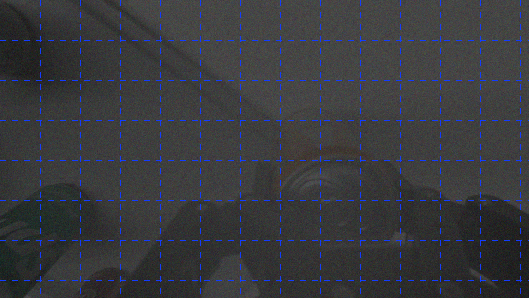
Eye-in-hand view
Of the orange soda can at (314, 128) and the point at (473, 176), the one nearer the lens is the orange soda can at (314, 128).
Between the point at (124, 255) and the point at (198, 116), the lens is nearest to the point at (198, 116).
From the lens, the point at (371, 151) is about two hundred eighty-six millimetres away.
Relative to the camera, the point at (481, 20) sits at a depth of two hundred forty-six millimetres.
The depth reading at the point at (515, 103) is two hundred seventy millimetres.
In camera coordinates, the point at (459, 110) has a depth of two hundred seventy-two millimetres.
